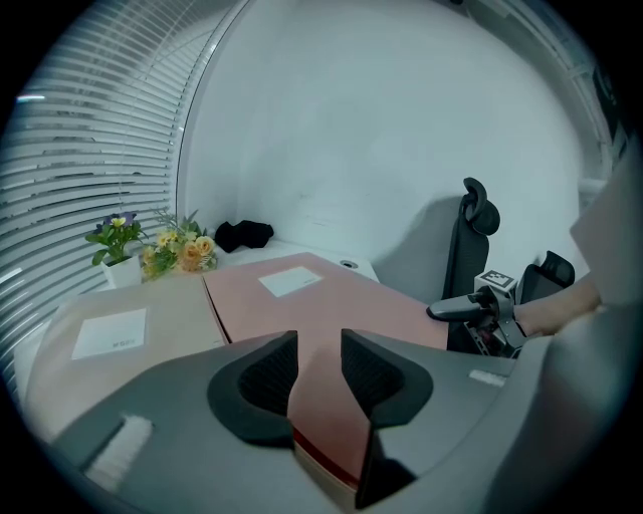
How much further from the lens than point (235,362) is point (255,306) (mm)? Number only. 93
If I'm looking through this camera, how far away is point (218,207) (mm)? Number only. 488
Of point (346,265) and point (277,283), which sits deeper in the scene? point (346,265)
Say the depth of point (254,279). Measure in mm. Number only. 186
